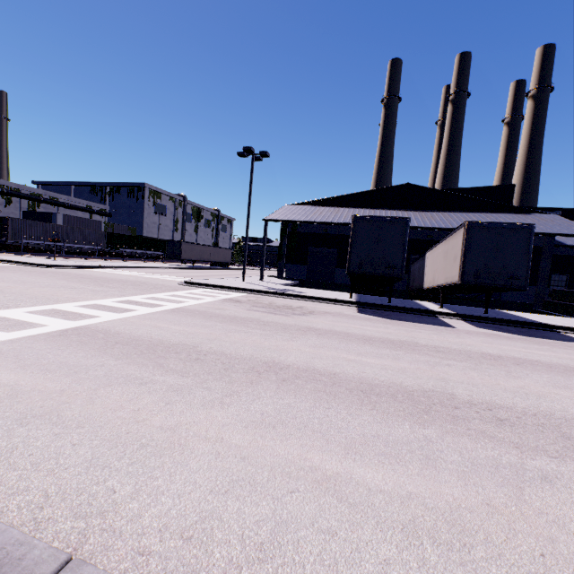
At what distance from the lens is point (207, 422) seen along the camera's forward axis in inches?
134

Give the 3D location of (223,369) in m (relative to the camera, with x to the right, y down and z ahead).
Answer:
(-1.12, 1.47, 5.08)

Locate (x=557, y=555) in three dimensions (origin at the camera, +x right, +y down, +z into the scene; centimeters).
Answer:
(200, 199, 213)

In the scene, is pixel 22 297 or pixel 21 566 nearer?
pixel 21 566

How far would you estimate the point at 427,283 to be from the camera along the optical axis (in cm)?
1942

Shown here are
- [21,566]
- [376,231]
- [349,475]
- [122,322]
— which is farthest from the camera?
[376,231]

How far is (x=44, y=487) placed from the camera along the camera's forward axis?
231 cm

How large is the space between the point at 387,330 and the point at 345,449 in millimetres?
7342

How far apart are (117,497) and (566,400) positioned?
6957 millimetres

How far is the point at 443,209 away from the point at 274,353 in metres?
26.8

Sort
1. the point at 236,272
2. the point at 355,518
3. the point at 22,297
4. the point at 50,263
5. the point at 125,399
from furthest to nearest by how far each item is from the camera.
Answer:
the point at 236,272, the point at 50,263, the point at 22,297, the point at 125,399, the point at 355,518

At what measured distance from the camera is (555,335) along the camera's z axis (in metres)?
12.0

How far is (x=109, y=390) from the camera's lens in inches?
157

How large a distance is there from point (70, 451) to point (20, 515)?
0.70m

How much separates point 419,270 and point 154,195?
2330 inches

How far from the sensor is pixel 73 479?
95.1 inches

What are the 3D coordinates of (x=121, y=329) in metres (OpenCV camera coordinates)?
(-4.06, 1.04, 7.04)

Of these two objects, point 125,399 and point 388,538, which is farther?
point 125,399

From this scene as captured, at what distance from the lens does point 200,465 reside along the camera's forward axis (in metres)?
2.72

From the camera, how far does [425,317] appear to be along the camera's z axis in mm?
13812

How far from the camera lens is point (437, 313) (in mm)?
14750

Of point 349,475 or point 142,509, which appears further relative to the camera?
point 349,475

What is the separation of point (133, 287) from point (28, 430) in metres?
13.4
